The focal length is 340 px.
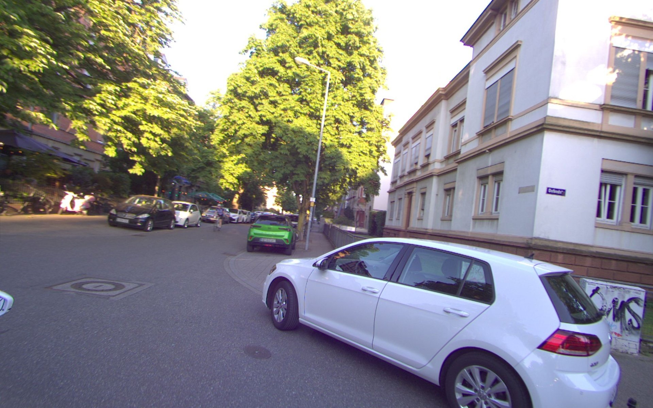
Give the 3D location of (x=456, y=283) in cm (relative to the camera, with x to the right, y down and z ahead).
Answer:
(160, 84, 417)

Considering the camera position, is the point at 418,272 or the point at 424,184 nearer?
the point at 418,272

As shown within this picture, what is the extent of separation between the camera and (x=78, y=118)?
1125 centimetres

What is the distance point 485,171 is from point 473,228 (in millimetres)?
2298

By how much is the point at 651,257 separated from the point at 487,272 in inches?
437

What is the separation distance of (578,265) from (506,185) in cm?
327

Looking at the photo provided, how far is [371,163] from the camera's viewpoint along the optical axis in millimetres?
19426

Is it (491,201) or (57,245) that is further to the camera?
(491,201)

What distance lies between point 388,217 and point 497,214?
20.4 metres

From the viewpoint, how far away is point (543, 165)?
1005cm

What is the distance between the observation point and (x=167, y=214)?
685 inches

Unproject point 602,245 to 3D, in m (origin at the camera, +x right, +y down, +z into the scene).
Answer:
(8.30, 0.95, 10.15)

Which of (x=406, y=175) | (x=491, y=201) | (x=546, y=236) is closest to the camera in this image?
(x=546, y=236)

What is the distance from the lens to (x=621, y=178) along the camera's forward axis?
33.9ft

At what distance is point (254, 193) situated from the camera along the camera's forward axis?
2122 inches

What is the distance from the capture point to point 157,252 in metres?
9.94

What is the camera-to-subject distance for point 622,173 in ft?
33.9

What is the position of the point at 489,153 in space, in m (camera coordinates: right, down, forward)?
(6.38, -2.28, 13.22)

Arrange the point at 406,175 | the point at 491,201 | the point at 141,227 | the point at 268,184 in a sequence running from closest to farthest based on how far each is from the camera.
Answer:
1. the point at 491,201
2. the point at 141,227
3. the point at 406,175
4. the point at 268,184

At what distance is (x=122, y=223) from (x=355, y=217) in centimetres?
4644

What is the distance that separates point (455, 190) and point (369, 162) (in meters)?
4.96

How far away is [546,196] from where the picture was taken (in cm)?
1005

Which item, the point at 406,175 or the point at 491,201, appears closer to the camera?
the point at 491,201
